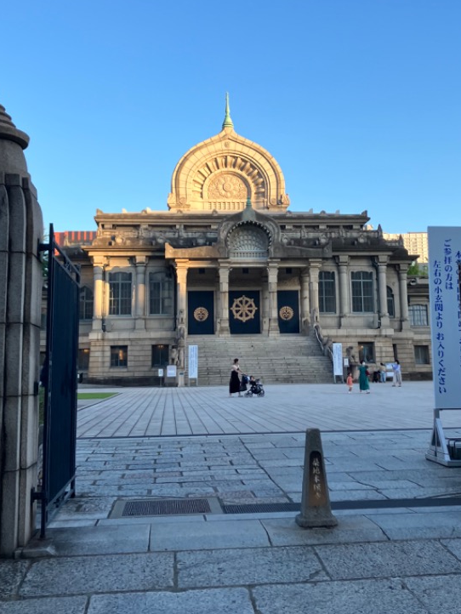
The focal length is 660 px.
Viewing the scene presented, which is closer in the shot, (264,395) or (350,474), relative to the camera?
(350,474)

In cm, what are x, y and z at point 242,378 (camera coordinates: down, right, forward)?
(301, 54, 2842)

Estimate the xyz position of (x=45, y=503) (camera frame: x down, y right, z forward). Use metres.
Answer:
(1.62, -1.54, 5.68)

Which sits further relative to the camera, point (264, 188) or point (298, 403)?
point (264, 188)

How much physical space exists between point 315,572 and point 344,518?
1.33 m

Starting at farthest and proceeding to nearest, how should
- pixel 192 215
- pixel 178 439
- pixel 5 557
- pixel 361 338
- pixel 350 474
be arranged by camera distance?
pixel 192 215 > pixel 361 338 > pixel 178 439 > pixel 350 474 > pixel 5 557

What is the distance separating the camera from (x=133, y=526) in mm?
5784

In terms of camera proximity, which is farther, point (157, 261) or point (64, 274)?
point (157, 261)

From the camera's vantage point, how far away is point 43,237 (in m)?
6.08

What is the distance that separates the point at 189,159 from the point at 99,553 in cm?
5838

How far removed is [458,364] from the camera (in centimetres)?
934

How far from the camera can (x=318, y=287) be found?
149 feet

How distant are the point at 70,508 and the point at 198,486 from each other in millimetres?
1556

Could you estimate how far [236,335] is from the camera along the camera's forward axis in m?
43.9

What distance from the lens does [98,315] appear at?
44.8 meters

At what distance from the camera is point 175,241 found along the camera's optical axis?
4790 centimetres

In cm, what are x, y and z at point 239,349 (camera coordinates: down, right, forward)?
(253, 56, 4047)

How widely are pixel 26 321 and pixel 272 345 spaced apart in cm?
3574

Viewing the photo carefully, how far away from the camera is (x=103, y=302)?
45.1 metres

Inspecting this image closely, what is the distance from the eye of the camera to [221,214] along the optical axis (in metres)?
56.0

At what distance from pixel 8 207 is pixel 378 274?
42.6 meters

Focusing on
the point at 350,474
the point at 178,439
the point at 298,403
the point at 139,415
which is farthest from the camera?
the point at 298,403

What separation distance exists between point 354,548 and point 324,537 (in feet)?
1.07
